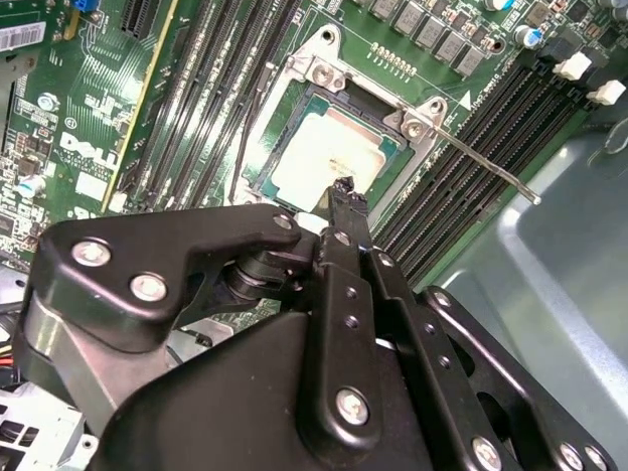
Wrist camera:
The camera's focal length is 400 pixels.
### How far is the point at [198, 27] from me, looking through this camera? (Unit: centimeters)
approximately 15.4 cm

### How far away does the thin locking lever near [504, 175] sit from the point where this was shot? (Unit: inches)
approximately 7.4 in

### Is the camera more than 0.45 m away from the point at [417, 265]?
no

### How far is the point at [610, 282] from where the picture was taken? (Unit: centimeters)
approximately 14.5 cm

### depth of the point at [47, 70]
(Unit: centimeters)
approximately 16.4 cm

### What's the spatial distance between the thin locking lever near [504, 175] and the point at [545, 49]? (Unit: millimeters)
approximately 57 mm

